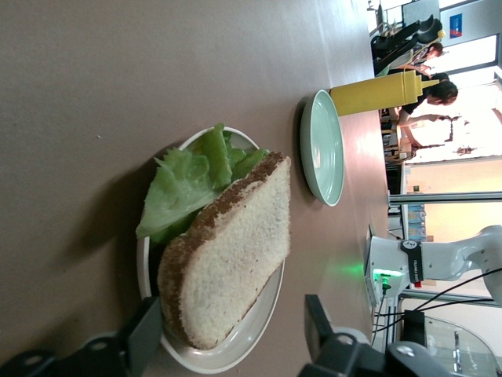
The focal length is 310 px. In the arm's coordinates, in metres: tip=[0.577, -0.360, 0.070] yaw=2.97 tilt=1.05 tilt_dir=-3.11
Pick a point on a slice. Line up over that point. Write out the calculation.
Slice: pixel (215, 270)
Going straight down, the gripper lands at: (186, 299)
Offset right in the picture ≈ 0.023 m
Offset up in the picture ≈ 0.014 m
Picture right, in the arm's axes = (cos(yaw), sin(yaw)) = (cos(2.97), sin(2.97)) = (-0.985, 0.171)
Picture up, in the arm's axes = (-sin(yaw), cos(yaw)) = (-0.171, -0.985)
Move = offset right × picture right + offset up × picture up = 0.023 × (-0.985, 0.171) + 0.014 × (-0.171, -0.985) = (-0.025, -0.010) m
Goal = tip + move = (0.577, -0.360) + (-0.025, -0.010) = (0.552, -0.370) m
Distance to move = √((-0.025)² + (-0.010)²) = 0.027 m
Lined up before moving (within 0.02 m)? 0.027 ≥ 0.02, so no
